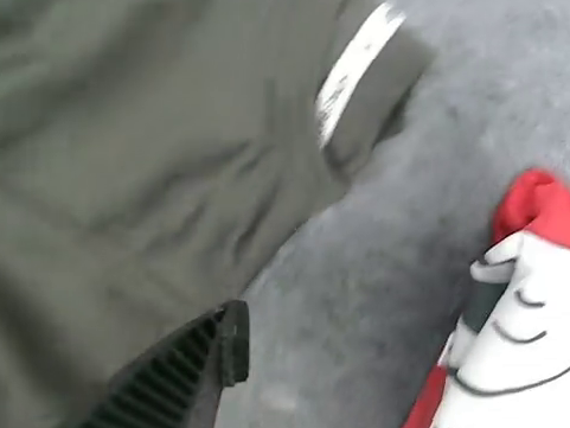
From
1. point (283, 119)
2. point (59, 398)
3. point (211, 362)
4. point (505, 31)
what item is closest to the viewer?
point (211, 362)

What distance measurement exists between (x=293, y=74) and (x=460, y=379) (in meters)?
0.135

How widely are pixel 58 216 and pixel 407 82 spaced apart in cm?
15.2

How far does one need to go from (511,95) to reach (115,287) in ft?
0.635

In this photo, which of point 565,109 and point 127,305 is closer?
point 127,305

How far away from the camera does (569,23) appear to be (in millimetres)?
258

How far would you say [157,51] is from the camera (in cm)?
20.4

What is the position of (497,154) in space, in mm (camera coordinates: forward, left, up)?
(247, -98, 27)

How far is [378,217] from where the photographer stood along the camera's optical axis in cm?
23.1

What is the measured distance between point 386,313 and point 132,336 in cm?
10.7

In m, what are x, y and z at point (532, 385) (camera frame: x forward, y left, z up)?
(0.198, -0.093, -0.064)

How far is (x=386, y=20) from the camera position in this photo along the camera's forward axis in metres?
0.231

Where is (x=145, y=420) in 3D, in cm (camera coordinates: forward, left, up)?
(9.1, 2.4, -3.5)

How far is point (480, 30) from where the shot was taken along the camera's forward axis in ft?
0.800

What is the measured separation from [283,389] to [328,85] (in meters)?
0.127

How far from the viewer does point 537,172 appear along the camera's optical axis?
0.232 metres

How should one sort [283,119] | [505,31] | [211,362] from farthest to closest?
[505,31], [283,119], [211,362]

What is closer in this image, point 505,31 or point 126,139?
point 126,139

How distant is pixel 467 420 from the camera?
195mm

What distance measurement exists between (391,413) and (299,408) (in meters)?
0.043

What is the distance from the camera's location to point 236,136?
213 mm

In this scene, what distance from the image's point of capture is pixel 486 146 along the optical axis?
24.6 cm

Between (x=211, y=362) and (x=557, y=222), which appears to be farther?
(x=557, y=222)
